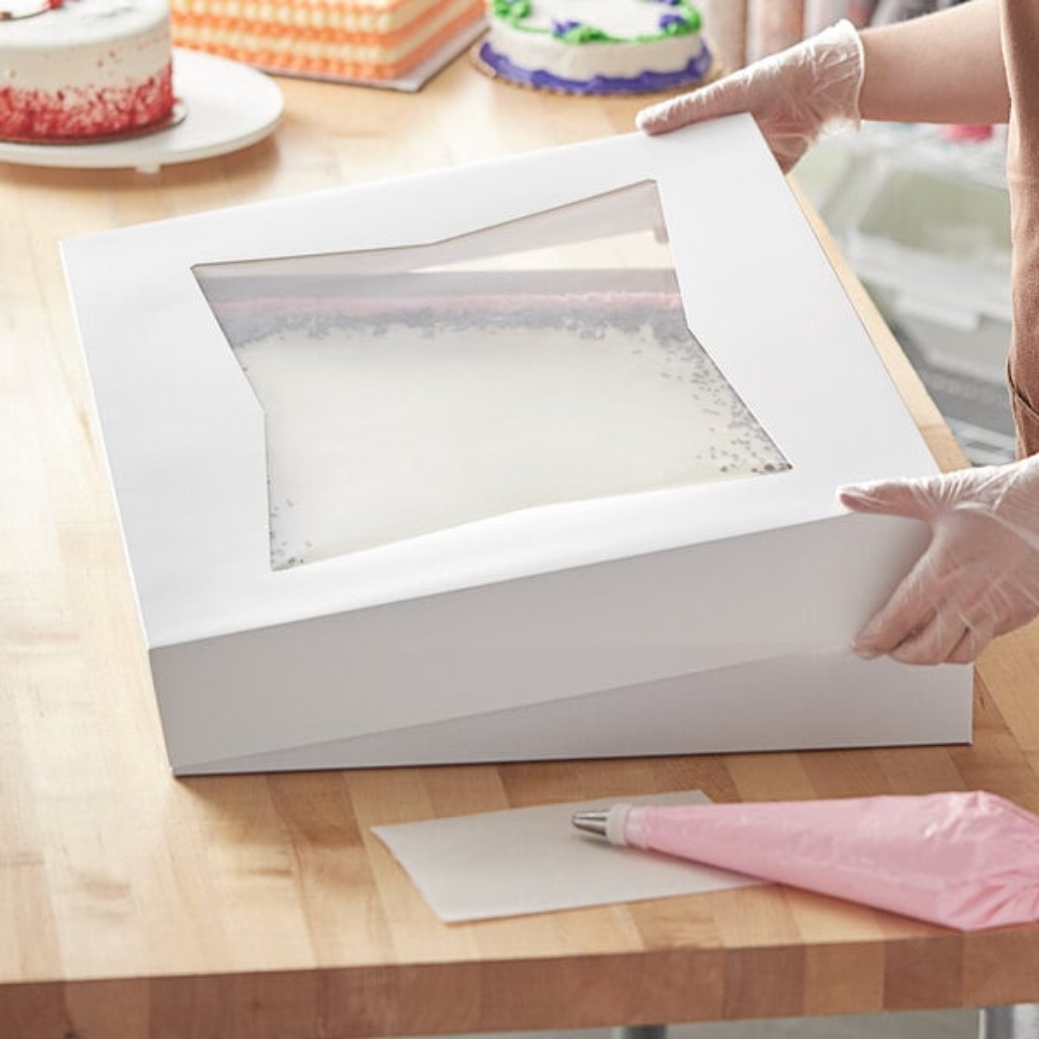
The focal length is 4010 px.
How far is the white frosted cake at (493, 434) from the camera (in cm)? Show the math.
Opposite edges: (272, 564), (788, 463)
True size ≈ 33.0 cm
Apparent size = √((788 − 272)² + (564 − 463)²) = 526 px
Depth = focal length × true size / apparent size = 4010 × 33.0 / 526 = 251.6 cm
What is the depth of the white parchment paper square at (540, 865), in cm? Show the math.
Opposite edges: (379, 841), (708, 799)
True size ≈ 19.2 cm
Apparent size = √((708 − 379)² + (841 − 799)²) = 332 px
Depth = focal length × true size / apparent size = 4010 × 19.2 / 332 = 231.9 cm
